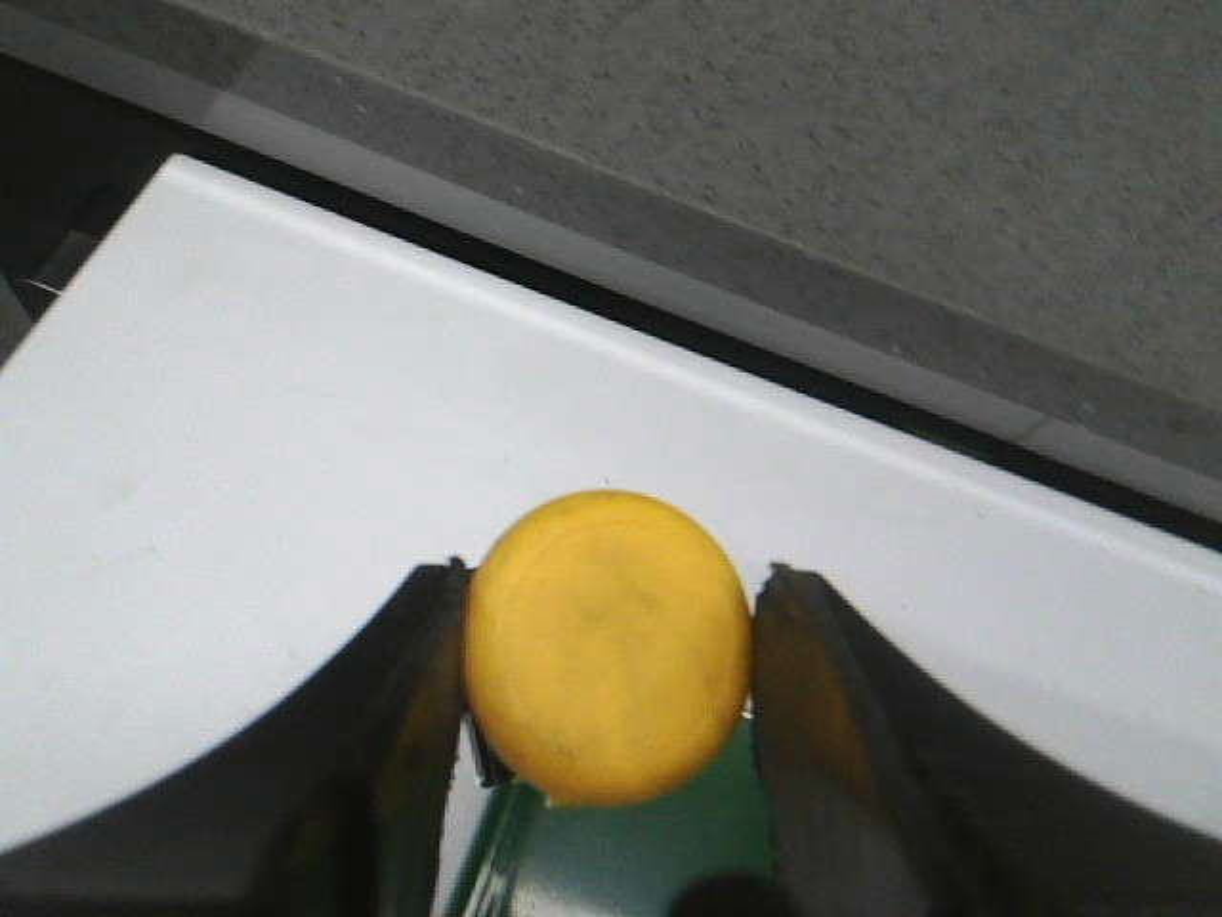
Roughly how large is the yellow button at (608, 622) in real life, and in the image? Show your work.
Physical size ≈ 3.9 cm
Opposite edges: (608, 491), (608, 805)
Apparent size = 805 − 491 = 314 px
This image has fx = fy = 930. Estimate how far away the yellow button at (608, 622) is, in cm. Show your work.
Depth = focal length × physical size / apparent size = 930 × 3.9 / 314 = 11.6 cm
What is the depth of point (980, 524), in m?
0.424
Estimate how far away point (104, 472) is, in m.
0.359
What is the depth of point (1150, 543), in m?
0.437
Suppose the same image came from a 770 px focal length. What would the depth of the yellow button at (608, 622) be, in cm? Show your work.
Depth = focal length × physical size / apparent size = 770 × 3.9 / 314 = 9.6 cm
